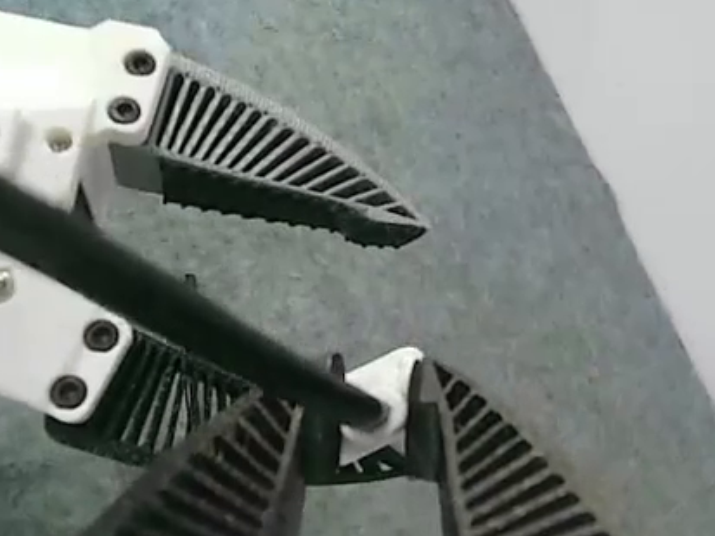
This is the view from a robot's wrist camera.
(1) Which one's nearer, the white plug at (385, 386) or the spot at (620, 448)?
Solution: the white plug at (385, 386)
